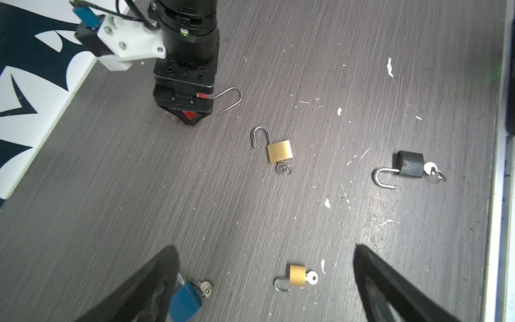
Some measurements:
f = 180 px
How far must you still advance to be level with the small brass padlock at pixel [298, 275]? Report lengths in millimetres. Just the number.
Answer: 79
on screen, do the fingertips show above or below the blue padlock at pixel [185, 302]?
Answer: above
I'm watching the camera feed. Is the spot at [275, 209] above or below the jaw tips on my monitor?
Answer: above
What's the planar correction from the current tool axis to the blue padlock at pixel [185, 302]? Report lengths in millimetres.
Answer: 101 to the left and 179 down
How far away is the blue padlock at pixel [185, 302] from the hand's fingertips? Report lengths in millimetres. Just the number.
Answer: 216
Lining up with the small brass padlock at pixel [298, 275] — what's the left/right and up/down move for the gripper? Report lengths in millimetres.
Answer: 45 to the right and 146 down
